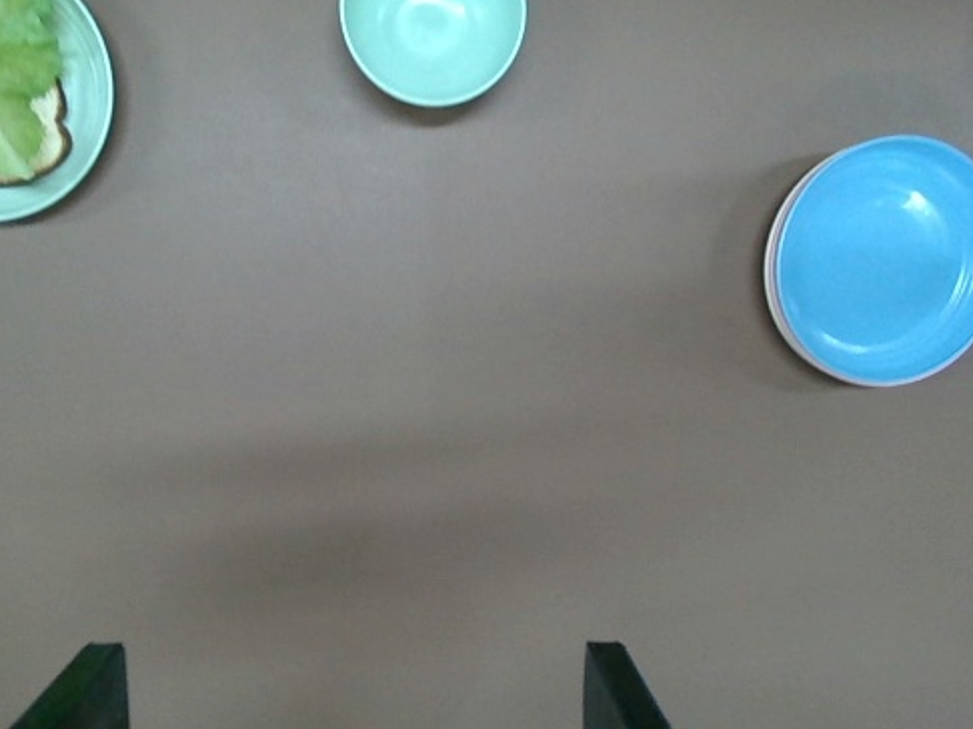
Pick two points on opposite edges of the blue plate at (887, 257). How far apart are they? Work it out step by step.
Actual span ≈ 20.1 cm
Edges: (887, 139), (887, 385)
Span in pixels = 385 - 139 = 246 px
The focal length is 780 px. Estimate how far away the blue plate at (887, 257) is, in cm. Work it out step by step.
Depth = focal length · actual span / span in pixels = 780 · 20.1 / 246 = 63.7 cm
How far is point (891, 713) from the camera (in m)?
0.708
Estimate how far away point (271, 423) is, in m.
0.637
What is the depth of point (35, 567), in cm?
64.1
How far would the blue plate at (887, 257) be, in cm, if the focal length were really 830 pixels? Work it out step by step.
Depth = focal length · actual span / span in pixels = 830 · 20.1 / 246 = 67.8 cm
